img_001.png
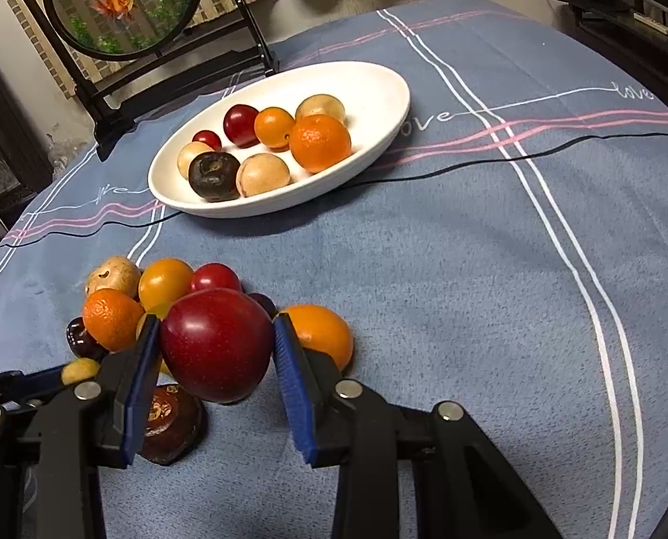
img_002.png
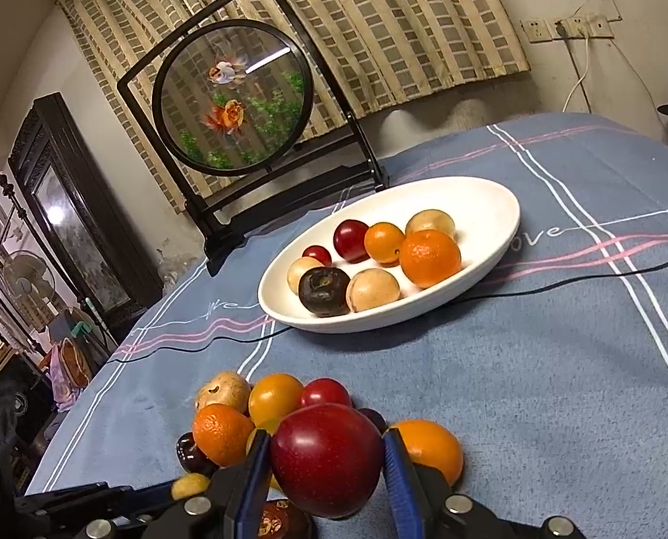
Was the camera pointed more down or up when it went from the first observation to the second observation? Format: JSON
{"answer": "up"}
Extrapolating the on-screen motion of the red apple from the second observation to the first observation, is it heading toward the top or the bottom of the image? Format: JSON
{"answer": "the top"}
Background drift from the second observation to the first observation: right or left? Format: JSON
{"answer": "left"}
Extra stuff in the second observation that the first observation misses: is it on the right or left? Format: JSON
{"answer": "left"}
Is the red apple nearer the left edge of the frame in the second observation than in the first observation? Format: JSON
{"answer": "no"}
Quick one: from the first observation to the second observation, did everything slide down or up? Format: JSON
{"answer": "down"}
